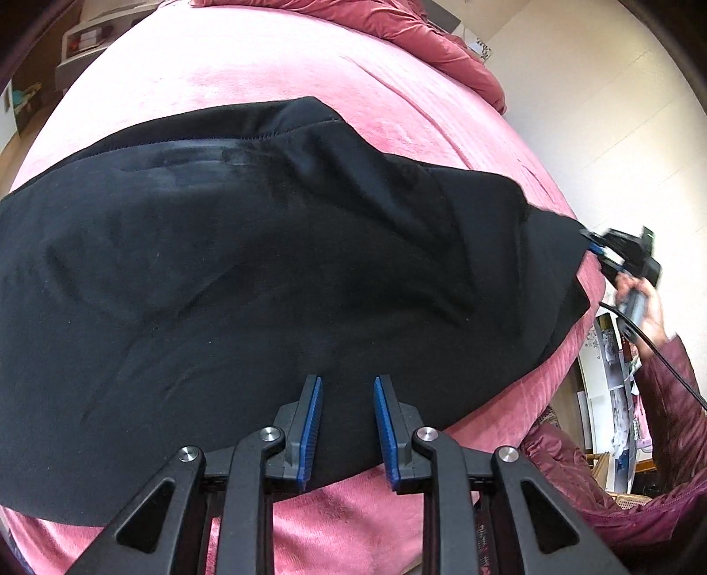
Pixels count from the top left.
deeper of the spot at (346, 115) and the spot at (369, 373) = The spot at (346, 115).
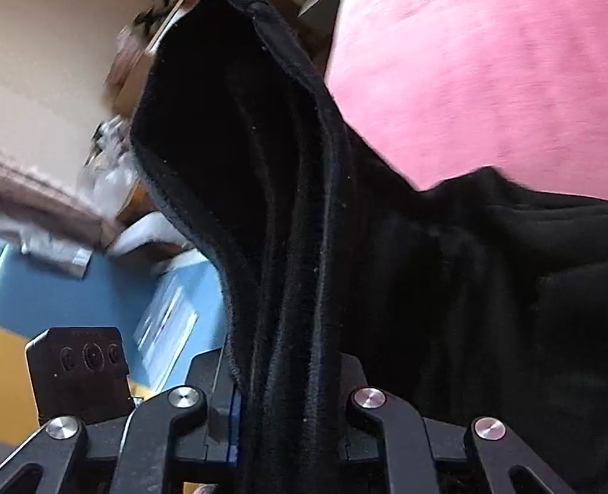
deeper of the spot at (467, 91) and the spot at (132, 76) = The spot at (132, 76).
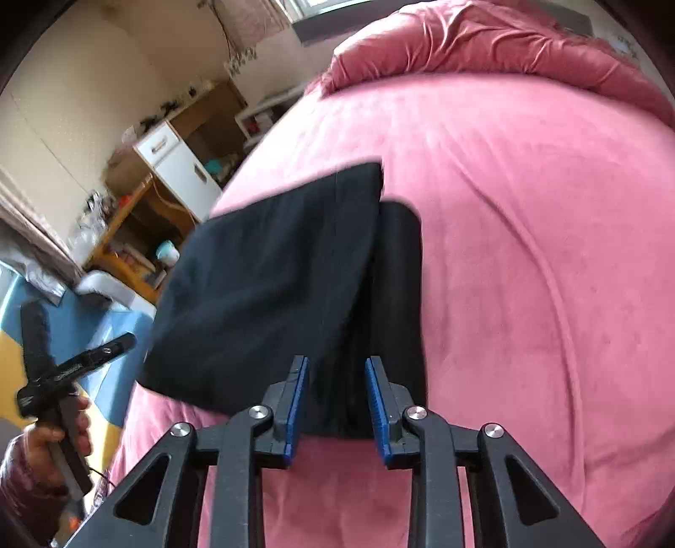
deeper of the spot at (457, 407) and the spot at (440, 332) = The spot at (440, 332).
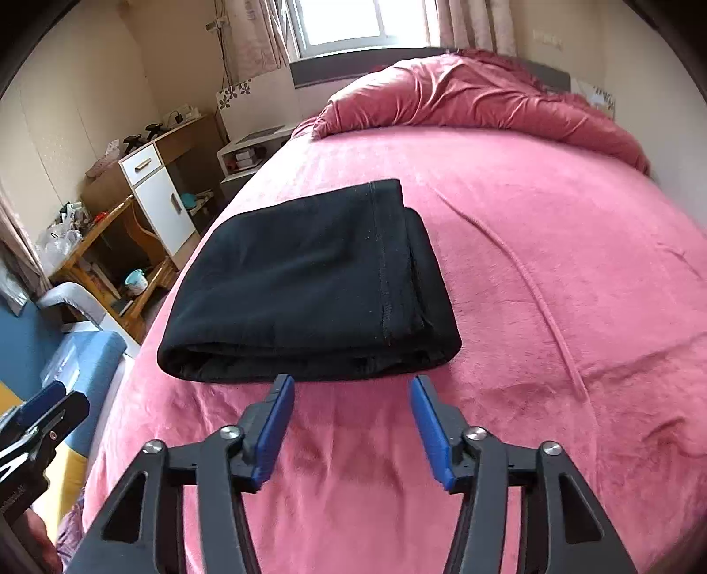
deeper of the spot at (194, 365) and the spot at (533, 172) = The spot at (533, 172).
